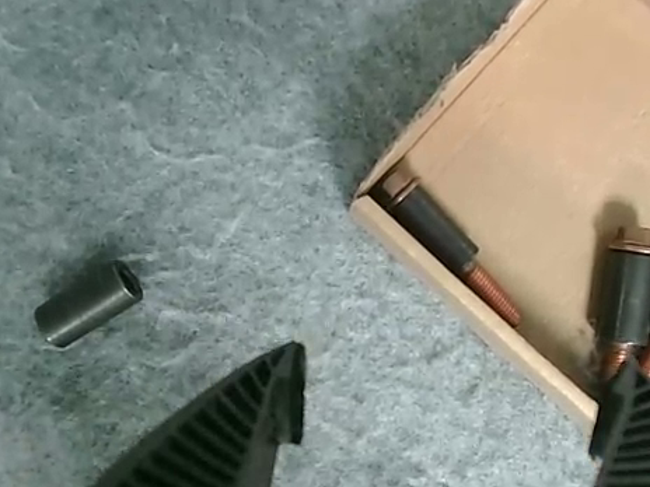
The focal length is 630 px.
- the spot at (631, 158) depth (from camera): 24.5 cm
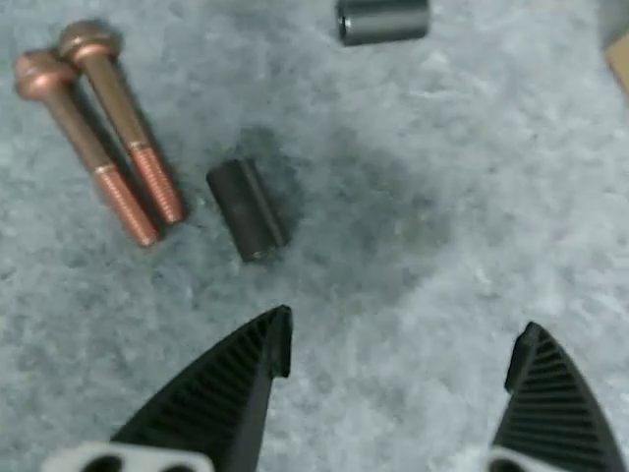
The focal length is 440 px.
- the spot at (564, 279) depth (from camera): 17.5 cm
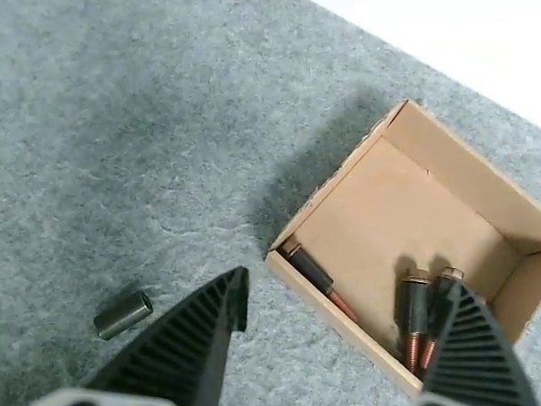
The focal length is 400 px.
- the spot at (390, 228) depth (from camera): 30.3 cm
